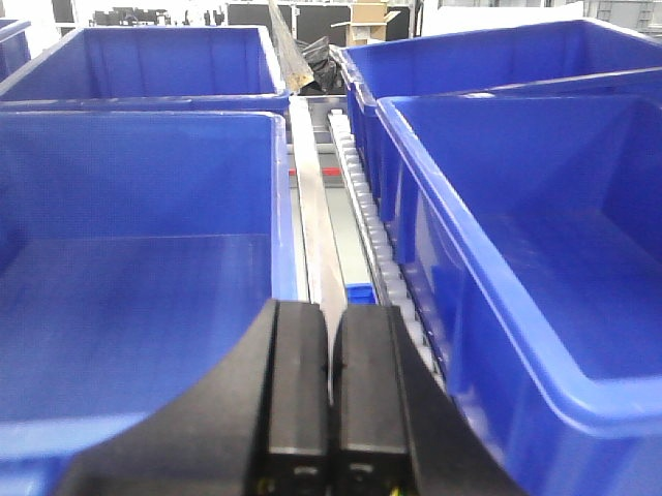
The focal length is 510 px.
Estimate how far pixel (363, 167) lies from the roller track near (361, 196) in the physical scene.
=> Approximately 0.09 m.
Relative to the camera, is pixel (228, 402) nearer than the roller track near (361, 196)?
=> Yes.
At what distance from the camera does pixel (363, 167) appear?
=> Approximately 0.83 m.
